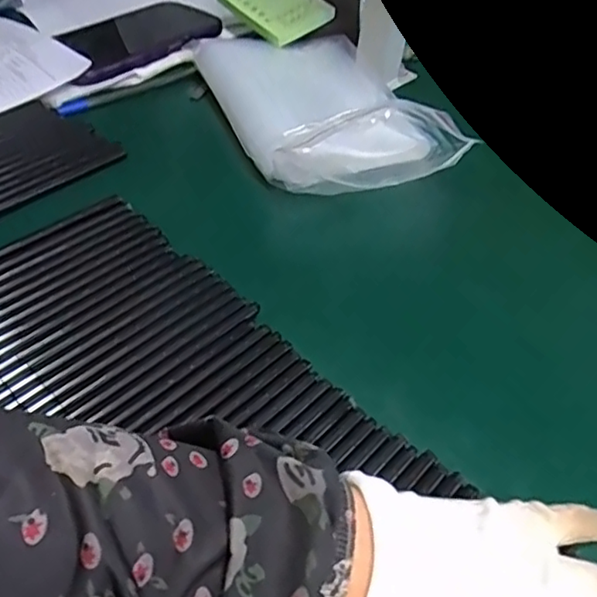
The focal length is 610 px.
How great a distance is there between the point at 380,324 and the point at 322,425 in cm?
17.4

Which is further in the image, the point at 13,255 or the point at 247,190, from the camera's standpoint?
the point at 247,190

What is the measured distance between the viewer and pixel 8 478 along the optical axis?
0.166 meters

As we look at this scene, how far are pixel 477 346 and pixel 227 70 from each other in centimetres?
29.2

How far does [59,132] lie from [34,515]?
360 millimetres

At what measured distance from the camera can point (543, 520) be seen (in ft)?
0.858

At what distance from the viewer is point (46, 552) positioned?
165 millimetres

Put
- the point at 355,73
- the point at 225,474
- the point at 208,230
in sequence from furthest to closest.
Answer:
the point at 355,73
the point at 208,230
the point at 225,474

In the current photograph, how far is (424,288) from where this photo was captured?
0.465m

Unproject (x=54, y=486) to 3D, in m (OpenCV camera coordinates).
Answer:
(-0.068, 0.052, 0.171)

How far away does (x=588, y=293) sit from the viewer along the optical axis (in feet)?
1.516

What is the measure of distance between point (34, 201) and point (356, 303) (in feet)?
0.774

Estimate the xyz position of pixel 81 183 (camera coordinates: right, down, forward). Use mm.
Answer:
(-150, -79, 422)

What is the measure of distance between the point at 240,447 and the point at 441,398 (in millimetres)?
287

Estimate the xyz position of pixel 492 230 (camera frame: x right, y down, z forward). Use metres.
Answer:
(0.146, -0.051, 0.460)

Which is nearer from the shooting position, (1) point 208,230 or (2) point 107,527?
(2) point 107,527

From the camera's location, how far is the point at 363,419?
30.9cm

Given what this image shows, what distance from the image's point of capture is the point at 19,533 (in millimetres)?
163

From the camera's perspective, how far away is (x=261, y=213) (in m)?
0.450

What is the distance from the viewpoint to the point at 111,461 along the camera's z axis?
18.6cm

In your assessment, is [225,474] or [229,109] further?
[229,109]

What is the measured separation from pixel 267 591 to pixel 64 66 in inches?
17.76

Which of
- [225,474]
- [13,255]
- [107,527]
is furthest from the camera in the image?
[13,255]
